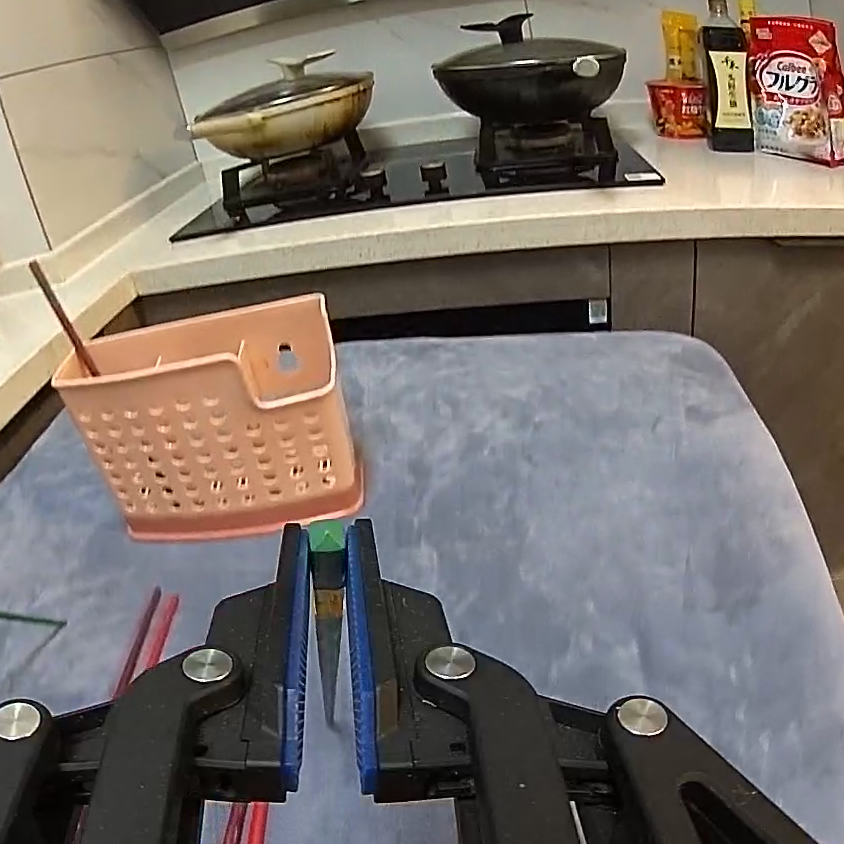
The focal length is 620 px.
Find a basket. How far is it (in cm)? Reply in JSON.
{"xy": [212, 425], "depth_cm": 39.1}
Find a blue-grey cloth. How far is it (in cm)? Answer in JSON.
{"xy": [595, 502], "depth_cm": 39.1}
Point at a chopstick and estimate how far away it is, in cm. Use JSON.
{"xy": [234, 836], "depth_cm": 24.8}
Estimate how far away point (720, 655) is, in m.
0.268
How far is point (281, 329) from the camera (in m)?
0.421
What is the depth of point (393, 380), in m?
0.579
